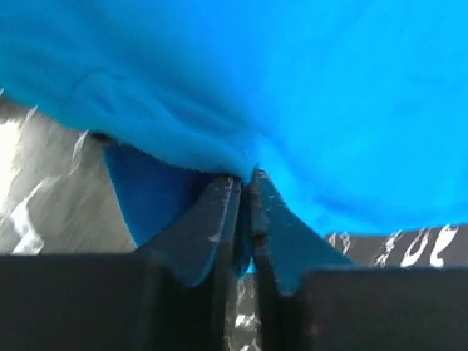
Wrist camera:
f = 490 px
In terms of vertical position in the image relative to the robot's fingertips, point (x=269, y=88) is further up.
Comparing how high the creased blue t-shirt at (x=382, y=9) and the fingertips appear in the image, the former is higher.
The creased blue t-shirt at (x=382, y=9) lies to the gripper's right.
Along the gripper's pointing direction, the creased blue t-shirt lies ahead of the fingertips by 14.4 cm.
